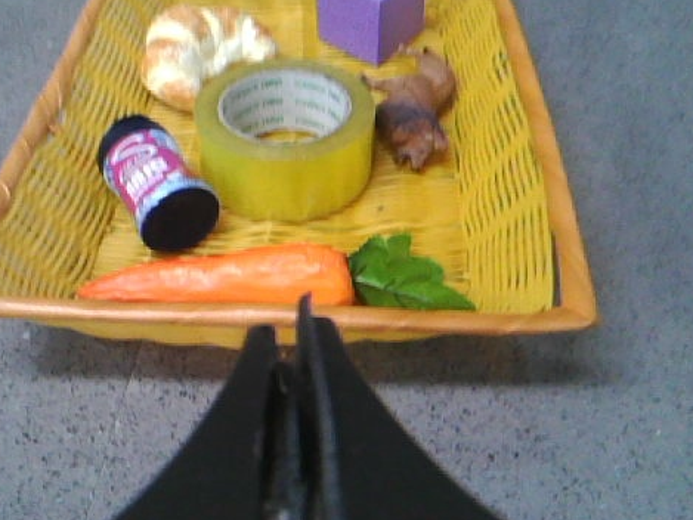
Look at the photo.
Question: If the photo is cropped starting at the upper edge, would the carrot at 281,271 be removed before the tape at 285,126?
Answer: no

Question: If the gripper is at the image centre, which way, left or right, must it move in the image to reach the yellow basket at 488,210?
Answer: right

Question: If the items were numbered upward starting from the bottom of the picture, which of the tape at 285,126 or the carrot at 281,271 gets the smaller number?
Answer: the carrot

